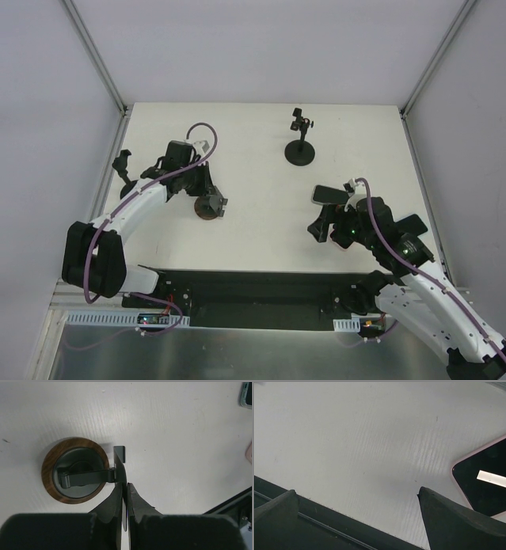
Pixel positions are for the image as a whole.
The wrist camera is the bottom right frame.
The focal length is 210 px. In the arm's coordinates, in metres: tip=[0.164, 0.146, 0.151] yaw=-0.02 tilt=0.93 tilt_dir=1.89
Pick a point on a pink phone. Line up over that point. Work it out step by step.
Pink phone: pixel (499, 475)
Where the gripper would land: (403, 478)
Gap right in the picture ≈ 0.107 m
Gap up in the picture ≈ 0.007 m
Picture right, in the arm's axes = (cos(yaw), sin(yaw)) = (cos(-0.02), sin(-0.02)) = (1.000, -0.020)
Picture up, in the arm's axes = (-sin(yaw), cos(yaw)) = (0.020, 1.000)
Move = gap right × picture right + gap up × picture up = 0.107 × (1.000, -0.020) + 0.007 × (0.020, 1.000) = (0.107, 0.005) m
New position = tip + move = (0.164, 0.146) + (0.107, 0.005) = (0.271, 0.151) m
Length of the move = √(0.107² + 0.005²) = 0.107 m
Lined up before the move (within 0.02 m)? 0.107 ≥ 0.02, so no
